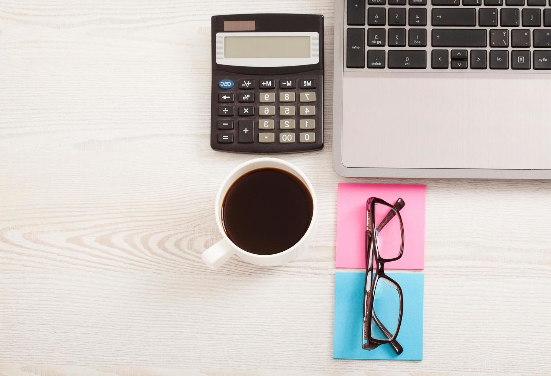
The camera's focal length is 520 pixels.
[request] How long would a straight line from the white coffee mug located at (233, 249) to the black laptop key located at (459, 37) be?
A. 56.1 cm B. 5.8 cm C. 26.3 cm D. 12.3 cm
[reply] C. 26.3 cm
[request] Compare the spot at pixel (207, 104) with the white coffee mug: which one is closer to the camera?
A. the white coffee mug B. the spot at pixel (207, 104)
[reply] A. the white coffee mug
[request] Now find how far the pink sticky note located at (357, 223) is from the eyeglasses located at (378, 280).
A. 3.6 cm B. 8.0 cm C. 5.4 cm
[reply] C. 5.4 cm
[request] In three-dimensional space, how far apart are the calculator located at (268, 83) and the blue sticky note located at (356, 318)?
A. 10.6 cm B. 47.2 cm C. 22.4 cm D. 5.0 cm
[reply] C. 22.4 cm
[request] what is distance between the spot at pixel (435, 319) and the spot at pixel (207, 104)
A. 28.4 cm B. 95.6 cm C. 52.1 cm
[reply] A. 28.4 cm
